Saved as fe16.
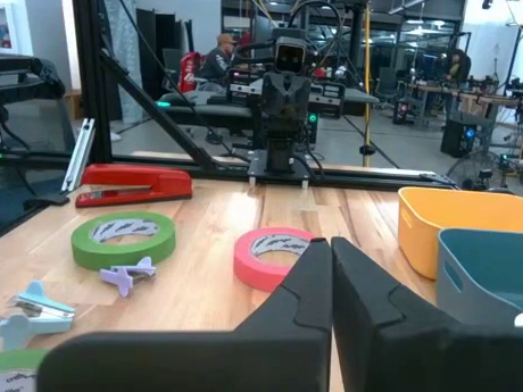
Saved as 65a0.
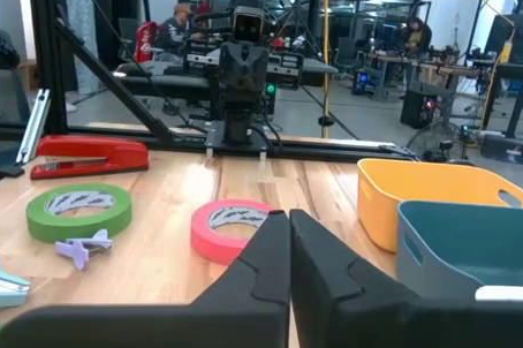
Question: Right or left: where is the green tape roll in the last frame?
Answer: Left.

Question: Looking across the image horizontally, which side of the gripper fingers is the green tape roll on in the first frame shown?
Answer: Left.

